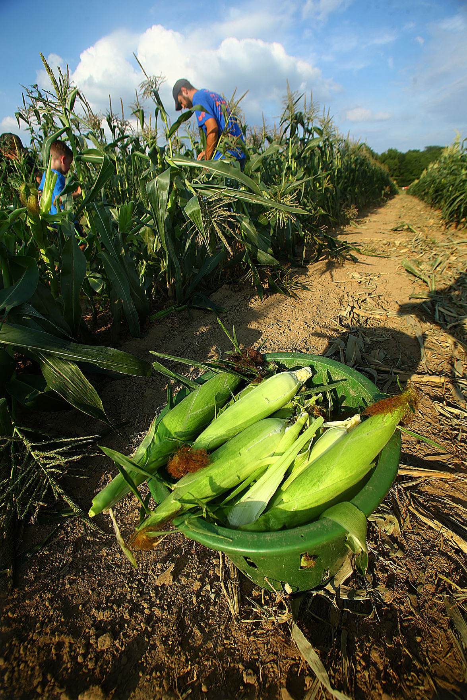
- Report the depth value at the blue t-shirt at pixel (217, 115).
(a) 7.0 m
(b) 4.6 m
(c) 3.0 m
(d) 10.7 m
- c
- Is the point at (324, 597) less than 3 m out from the lens?
(a) Yes
(b) No
- a
- What is the depth value of the point at (281, 511)?
(a) 7.7 m
(b) 4.0 m
(c) 1.1 m
(d) 2.1 m
- c
- How long would a straight line from the blue t-shirt at pixel (217, 115) to the point at (200, 312) be?
(a) 0.8 m
(b) 0.4 m
(c) 1.7 m
(d) 3.6 m
- c
- Find the real distance, not the image one, between the point at (98, 464) and the point at (281, 511).
(a) 1.8 m
(b) 0.9 m
- b
